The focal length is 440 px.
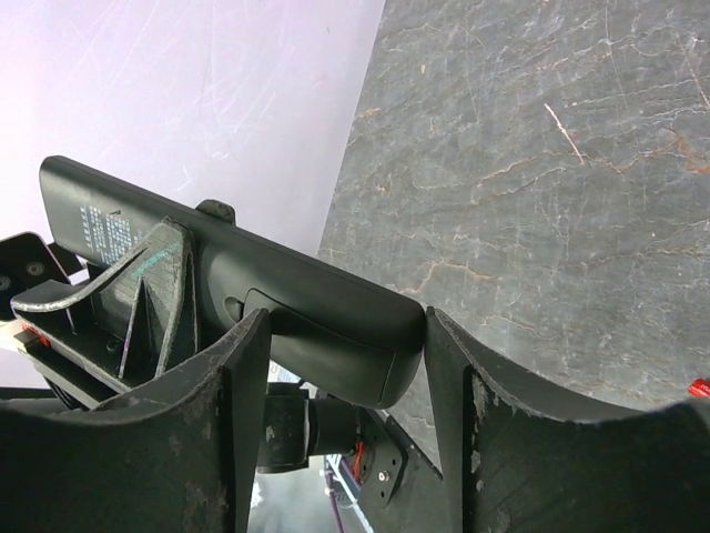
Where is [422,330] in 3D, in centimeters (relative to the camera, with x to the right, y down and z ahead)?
(2.3, 2.1, 14.2)

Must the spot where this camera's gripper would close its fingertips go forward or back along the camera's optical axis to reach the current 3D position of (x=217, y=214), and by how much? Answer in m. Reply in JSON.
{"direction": "forward", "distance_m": 0.020}

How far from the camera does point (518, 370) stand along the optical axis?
93mm

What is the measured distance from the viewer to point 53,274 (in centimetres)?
23.4

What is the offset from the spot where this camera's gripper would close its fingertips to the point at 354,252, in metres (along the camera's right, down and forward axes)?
(0.004, -0.038, 0.438)

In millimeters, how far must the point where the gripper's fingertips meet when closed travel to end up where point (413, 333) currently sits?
24

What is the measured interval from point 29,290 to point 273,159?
503 millimetres

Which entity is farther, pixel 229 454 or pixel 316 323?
pixel 316 323

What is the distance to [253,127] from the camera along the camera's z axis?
65.3 centimetres

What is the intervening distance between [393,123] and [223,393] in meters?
0.51

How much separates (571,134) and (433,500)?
1.097 ft

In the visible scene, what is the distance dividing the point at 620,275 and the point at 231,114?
0.55 m

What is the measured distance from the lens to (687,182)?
256mm

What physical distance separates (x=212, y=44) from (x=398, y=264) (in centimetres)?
40.4

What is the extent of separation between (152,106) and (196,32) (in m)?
0.12

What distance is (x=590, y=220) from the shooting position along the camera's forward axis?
0.30 meters

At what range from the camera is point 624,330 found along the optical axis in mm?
275

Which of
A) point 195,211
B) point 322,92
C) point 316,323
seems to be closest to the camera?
point 316,323

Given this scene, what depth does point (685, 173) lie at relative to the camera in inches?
10.15

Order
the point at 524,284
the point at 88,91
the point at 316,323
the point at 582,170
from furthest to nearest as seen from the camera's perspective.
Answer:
the point at 88,91, the point at 524,284, the point at 582,170, the point at 316,323

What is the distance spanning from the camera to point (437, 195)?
455mm

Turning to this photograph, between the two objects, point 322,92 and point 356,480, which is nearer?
point 356,480

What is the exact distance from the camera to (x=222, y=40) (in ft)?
1.96

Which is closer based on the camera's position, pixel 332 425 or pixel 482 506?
pixel 482 506

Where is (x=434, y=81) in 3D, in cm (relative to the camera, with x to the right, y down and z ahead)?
(9.2, -20.9, 48.6)

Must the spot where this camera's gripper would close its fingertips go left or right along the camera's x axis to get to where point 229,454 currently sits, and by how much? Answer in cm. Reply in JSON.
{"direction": "left", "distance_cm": 2.5}

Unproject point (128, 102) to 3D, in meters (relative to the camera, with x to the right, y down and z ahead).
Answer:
(-0.302, -0.221, 0.577)
